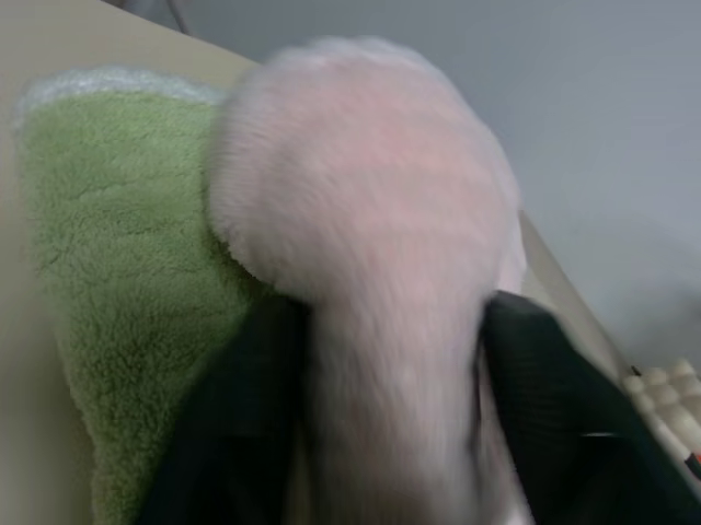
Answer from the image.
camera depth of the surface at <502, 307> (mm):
76
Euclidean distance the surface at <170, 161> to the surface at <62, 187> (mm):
24
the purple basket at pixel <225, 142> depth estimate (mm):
not visible
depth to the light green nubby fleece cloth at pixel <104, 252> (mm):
91
